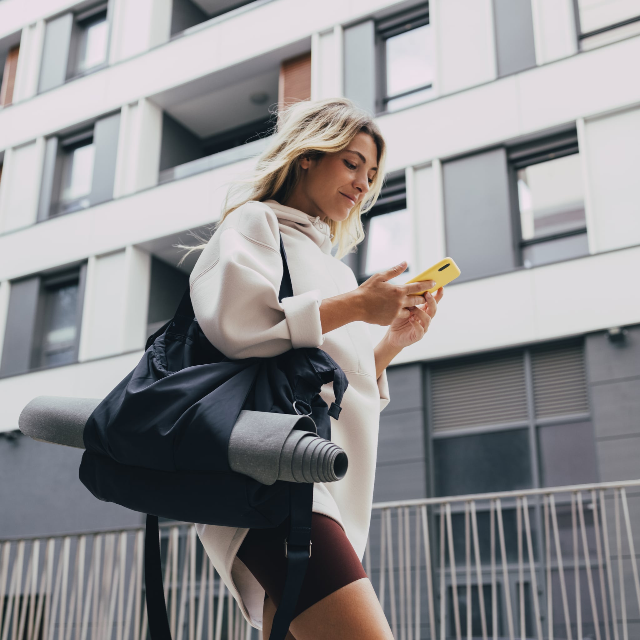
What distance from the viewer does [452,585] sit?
6625 mm

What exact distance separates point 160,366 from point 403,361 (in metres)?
7.97

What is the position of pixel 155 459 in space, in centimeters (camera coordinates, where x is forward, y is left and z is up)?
(113, 25, -21)

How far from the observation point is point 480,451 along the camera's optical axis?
8.49 m

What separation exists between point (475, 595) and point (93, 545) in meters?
3.95

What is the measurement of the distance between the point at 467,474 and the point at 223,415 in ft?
25.6

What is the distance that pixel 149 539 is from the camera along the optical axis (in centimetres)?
139

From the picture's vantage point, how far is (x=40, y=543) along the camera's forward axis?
11.2 metres

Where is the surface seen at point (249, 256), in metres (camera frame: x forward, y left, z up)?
(1.33, 0.13, 0.11)

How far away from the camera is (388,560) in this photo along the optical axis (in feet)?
24.3

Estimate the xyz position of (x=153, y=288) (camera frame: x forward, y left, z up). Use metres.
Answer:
(12.59, 2.83, 0.53)

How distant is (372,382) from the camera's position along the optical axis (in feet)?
5.09

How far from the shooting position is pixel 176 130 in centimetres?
1383

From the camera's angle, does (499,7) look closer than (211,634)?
No

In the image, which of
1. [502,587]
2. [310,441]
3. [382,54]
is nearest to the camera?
[310,441]

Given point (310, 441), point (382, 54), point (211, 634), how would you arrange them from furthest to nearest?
point (382, 54)
point (211, 634)
point (310, 441)

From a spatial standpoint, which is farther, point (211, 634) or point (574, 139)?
point (574, 139)

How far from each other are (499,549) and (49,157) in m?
10.7

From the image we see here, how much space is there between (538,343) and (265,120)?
7208 mm

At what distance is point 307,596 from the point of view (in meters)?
1.21

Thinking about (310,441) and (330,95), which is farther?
(330,95)

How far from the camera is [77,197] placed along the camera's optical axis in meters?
13.7

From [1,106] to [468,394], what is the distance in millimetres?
11854
